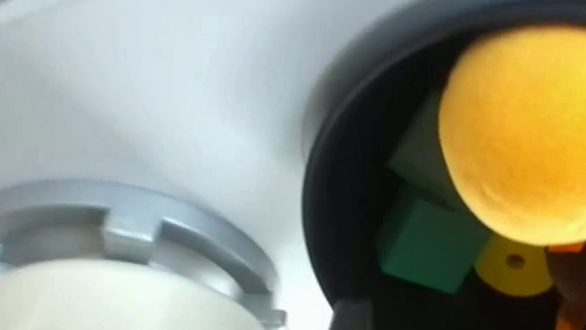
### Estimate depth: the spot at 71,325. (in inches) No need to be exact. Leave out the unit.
10

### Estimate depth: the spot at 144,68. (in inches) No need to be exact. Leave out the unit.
10

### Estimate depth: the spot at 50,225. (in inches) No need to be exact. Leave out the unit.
12

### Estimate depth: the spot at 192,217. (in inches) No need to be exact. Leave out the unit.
11

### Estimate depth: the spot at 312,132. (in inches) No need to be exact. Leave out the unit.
10

